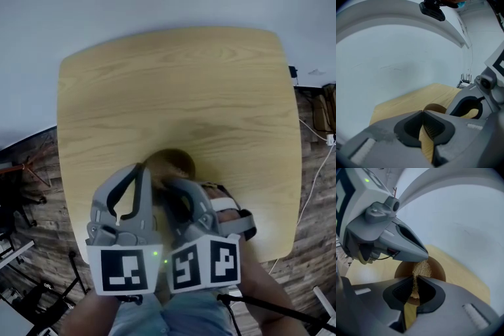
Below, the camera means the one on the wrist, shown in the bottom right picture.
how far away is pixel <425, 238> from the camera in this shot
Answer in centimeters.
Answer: Depth: 54.3 centimeters.
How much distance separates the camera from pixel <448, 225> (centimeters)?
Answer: Approximately 32.4 centimeters.
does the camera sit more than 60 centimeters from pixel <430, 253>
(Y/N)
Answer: N
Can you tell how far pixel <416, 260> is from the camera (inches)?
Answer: Its depth is about 3.2 inches.
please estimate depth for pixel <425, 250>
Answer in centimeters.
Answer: Pixel <425, 250> sits about 9.4 centimeters away.
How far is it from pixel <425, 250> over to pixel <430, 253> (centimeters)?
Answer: Around 23.5 centimeters, point to point.
